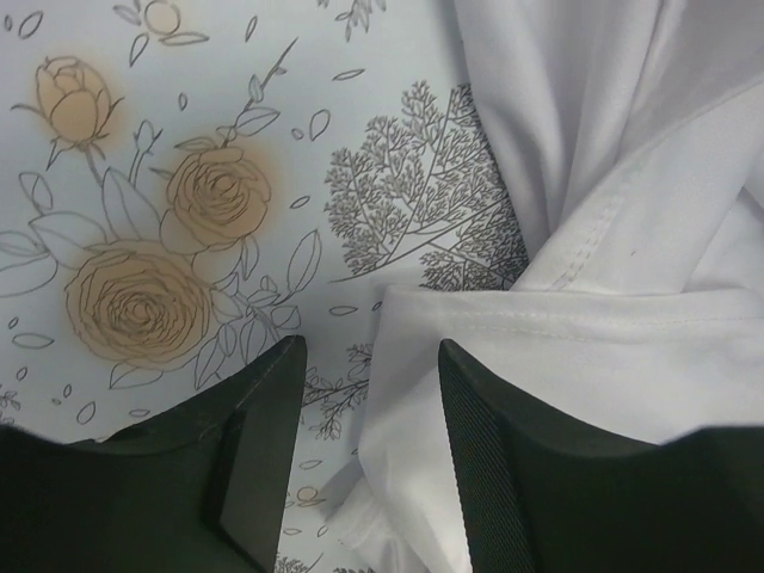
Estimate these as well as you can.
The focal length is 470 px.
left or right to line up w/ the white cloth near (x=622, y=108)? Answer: right
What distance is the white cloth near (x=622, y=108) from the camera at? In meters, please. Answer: 0.117
